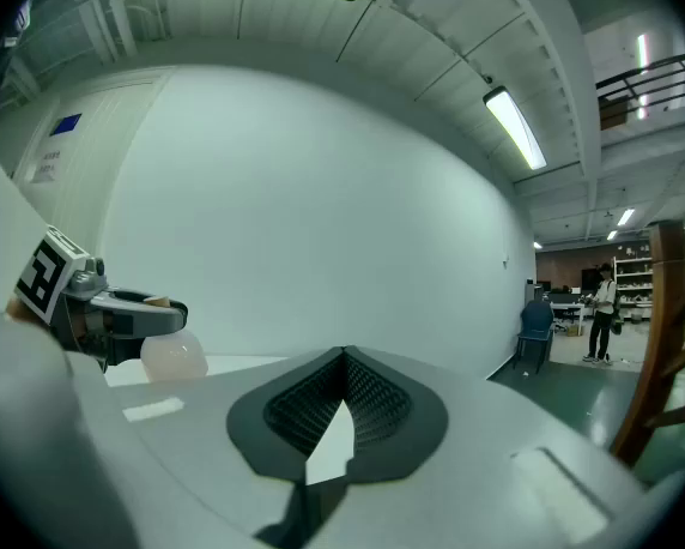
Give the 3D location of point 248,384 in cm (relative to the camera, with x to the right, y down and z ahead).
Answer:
(-3.5, 4.1, 5.9)

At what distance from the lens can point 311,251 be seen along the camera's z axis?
705 millimetres

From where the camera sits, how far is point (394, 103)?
934 millimetres

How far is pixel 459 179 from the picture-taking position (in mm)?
1154

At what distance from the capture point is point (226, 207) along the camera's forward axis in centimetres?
58.4

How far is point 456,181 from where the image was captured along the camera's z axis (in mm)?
1136

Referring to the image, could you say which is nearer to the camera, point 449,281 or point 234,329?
point 234,329

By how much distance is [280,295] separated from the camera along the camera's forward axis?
0.652 metres

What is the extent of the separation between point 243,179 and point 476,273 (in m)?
1.549

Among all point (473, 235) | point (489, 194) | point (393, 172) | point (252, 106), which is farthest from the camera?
point (489, 194)

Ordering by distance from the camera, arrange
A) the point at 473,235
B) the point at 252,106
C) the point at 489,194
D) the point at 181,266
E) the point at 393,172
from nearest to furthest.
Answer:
the point at 181,266, the point at 252,106, the point at 393,172, the point at 473,235, the point at 489,194

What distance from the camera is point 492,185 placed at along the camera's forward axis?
1418 mm

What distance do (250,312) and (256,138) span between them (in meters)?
0.717

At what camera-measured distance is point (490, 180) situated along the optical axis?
4.601ft

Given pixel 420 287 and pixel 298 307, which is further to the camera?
pixel 420 287

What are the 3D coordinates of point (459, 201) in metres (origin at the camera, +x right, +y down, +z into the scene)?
(0.857, -0.526, 1.127)

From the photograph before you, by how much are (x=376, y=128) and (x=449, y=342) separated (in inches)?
54.65

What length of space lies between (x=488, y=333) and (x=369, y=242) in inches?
53.84

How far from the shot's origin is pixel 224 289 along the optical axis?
0.576 m

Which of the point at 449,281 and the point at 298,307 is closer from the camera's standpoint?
the point at 298,307

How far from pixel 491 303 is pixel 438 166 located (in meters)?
1.208

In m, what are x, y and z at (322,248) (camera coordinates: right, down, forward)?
(-0.080, -0.104, 0.723)

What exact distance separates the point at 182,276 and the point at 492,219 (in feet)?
7.186
